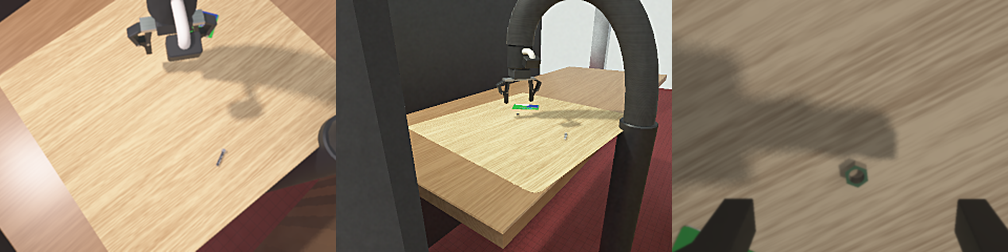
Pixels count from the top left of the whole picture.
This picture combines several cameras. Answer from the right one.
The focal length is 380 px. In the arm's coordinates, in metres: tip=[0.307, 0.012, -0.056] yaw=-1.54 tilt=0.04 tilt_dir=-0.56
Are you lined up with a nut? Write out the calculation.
Nut: pixel (856, 180)
Going straight down, the gripper lands at: (853, 159)
Gap right in the image ≈ 0.001 m
Gap up in the image ≈ -0.009 m
Image right, in the arm's axes = (cos(yaw), sin(yaw)) = (cos(-1.54), sin(-1.54)) = (0.031, -1.000)
Image up, in the arm's axes = (-sin(yaw), cos(yaw)) = (1.000, 0.031)
Move = gap right × image right + gap up × image up = 0.001 × (0.031, -1.000) + (-0.009) × (1.000, 0.031) = (-0.009, -0.001) m
Target = tip + move = (0.307, 0.012) + (-0.009, -0.001) = (0.298, 0.011) m
Distance to move = √((-0.009)² + (-0.001)²) = 0.009 m
Lined up (within 0.02 m)? 0.009 < 0.02, so yes
